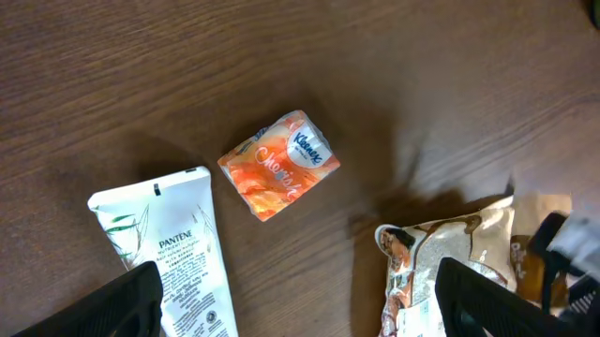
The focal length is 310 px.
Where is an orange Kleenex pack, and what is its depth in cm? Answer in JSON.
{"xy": [279, 164], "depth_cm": 21.6}
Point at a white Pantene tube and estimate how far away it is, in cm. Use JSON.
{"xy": [178, 253], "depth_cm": 19.3}
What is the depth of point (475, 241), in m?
0.301
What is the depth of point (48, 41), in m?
0.187
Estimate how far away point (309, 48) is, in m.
0.241
